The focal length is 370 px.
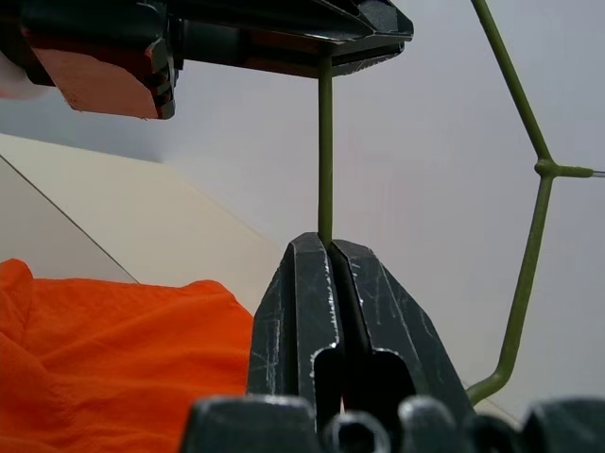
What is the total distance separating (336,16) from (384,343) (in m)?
0.09

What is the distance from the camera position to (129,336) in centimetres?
27.4

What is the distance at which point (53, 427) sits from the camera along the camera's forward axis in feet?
0.65

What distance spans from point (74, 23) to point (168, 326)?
269 millimetres

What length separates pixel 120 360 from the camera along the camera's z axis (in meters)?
0.26

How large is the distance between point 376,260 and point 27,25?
0.08 metres

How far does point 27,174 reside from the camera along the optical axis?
474mm

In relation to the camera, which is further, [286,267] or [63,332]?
[63,332]

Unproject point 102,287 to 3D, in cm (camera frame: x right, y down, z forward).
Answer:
(-16.8, 5.3, 31.8)

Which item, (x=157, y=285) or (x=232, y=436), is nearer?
(x=232, y=436)

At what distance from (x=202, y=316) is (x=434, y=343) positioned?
301mm

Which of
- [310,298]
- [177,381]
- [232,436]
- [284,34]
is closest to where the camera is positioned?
[232,436]

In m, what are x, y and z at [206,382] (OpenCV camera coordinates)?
(-0.067, 0.115, 0.272)

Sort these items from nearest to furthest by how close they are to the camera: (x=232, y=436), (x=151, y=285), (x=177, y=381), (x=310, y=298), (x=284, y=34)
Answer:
(x=232, y=436) → (x=310, y=298) → (x=284, y=34) → (x=177, y=381) → (x=151, y=285)

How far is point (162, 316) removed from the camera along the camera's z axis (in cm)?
30.6

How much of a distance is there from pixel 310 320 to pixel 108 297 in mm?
298

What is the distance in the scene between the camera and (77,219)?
43.9 centimetres

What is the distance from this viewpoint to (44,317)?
0.27 m

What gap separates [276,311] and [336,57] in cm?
8.1

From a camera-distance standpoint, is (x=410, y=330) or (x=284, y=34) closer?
(x=410, y=330)

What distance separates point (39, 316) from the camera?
0.870 feet

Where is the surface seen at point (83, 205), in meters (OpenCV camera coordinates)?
(-0.275, -0.027, 0.474)

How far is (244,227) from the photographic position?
69.3cm
